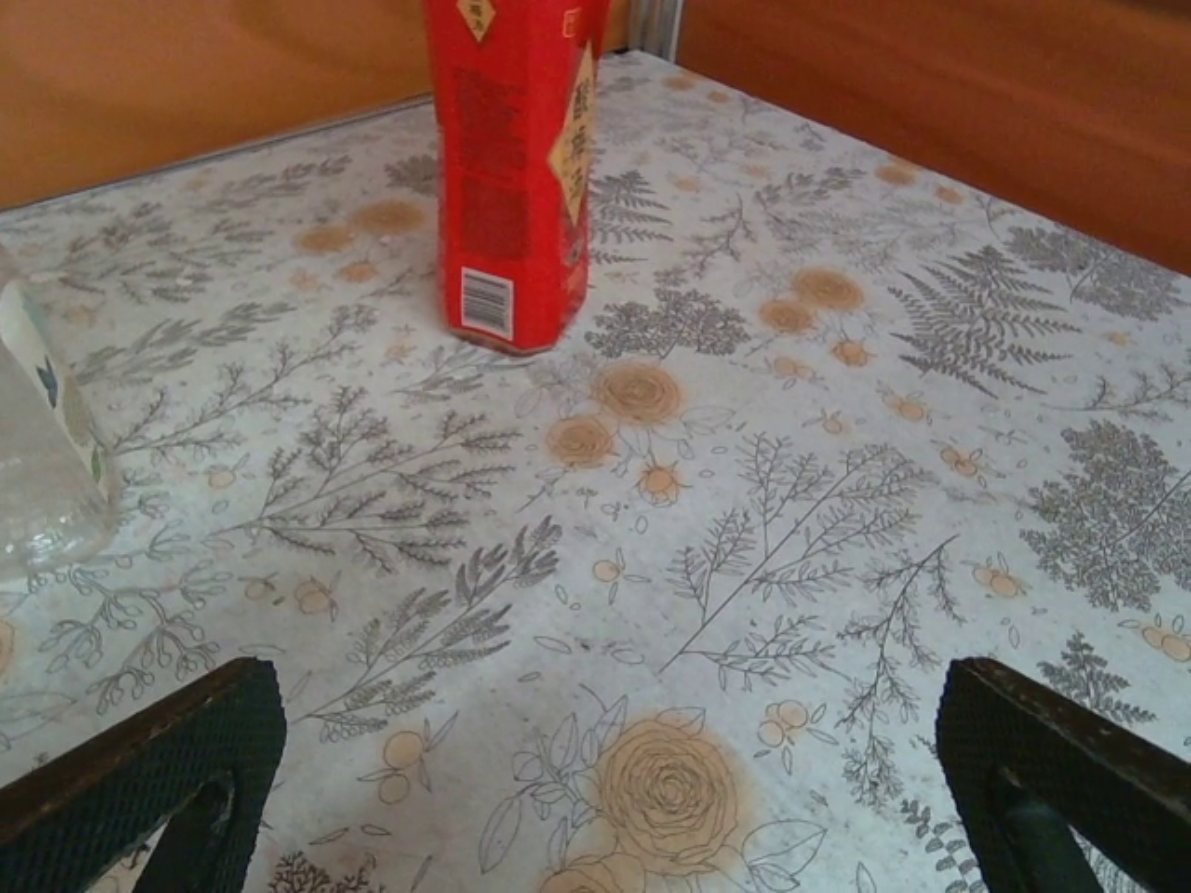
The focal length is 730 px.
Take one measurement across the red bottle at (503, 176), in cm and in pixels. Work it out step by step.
True size ≈ 5.9 cm
Edges: (441, 176), (587, 176)
Size in pixels = 587 − 441 = 146 px
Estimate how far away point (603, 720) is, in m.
0.221
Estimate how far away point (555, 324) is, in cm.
32.7
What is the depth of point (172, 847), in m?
0.082
